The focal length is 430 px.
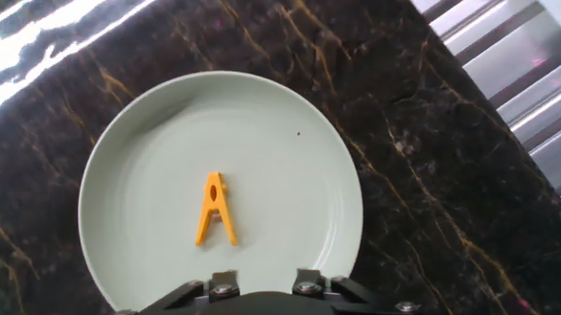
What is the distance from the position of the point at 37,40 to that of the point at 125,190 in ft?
0.46

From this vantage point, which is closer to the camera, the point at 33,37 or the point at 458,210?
the point at 458,210

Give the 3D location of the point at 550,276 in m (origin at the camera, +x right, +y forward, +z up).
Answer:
(0.191, 0.310, -0.084)

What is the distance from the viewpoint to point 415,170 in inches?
12.58

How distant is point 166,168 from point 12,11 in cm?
17.9

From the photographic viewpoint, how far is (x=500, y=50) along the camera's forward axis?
320mm

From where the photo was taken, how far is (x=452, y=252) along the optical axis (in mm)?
315

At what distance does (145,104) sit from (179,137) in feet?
0.12

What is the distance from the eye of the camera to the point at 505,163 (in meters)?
0.32

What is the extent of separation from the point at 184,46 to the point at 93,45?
7.3cm

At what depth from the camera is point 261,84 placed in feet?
0.99

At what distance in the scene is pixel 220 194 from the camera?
314mm

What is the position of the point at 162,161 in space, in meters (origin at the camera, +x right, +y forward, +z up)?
(-0.090, 0.328, -0.003)

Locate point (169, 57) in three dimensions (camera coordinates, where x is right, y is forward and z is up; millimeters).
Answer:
(-86, 335, 77)

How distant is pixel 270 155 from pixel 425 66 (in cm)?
13.1

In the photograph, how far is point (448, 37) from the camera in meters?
0.32

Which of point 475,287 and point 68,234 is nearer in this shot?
point 475,287

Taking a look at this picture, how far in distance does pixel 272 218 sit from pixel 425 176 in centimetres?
11.6

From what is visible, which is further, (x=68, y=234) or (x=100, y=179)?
(x=68, y=234)

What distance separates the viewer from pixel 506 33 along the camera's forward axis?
1.049ft

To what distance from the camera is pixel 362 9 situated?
32.6 centimetres
